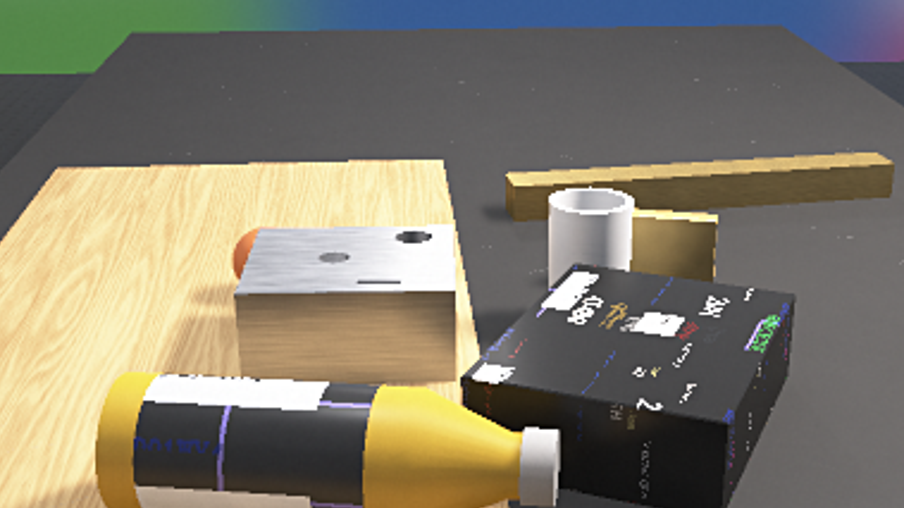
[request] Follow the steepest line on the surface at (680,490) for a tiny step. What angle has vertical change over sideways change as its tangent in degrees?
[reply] 90°
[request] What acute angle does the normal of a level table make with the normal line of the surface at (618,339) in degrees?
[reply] 0°
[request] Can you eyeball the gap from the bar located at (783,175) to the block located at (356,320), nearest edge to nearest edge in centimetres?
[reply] 15.6 centimetres
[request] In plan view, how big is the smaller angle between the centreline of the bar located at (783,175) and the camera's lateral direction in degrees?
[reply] 10°
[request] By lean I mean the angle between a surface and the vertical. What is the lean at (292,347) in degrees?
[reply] 0°
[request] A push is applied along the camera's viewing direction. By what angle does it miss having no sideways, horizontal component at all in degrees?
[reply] 70°
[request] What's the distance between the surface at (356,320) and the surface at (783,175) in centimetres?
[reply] 39.0 centimetres
